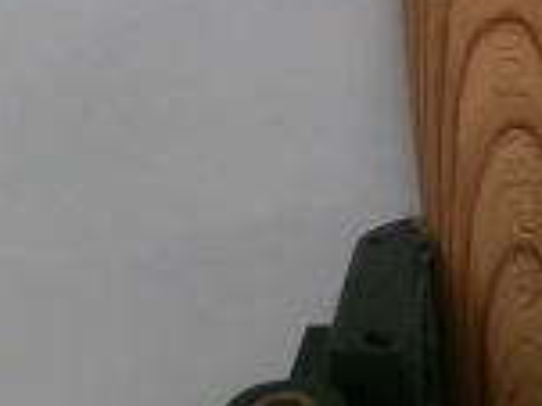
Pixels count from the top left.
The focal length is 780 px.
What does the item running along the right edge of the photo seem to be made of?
It seems to be made of wood.
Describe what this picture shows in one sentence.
A dark gripper part reaches up from the bottom beside a brown, grained wooden piece with engraved letters, against a plain pale grey surface.
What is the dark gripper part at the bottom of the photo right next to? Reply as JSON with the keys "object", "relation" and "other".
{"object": "dark gripper part", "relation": "next to", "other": "wooden piece with engraved letters"}
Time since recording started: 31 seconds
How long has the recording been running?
31 seconds
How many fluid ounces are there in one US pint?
16 fluid ounces
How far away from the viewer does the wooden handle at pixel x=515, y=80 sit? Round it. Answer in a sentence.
The camera depth at the wooden handle at pixel x=515, y=80 is 8 cm.
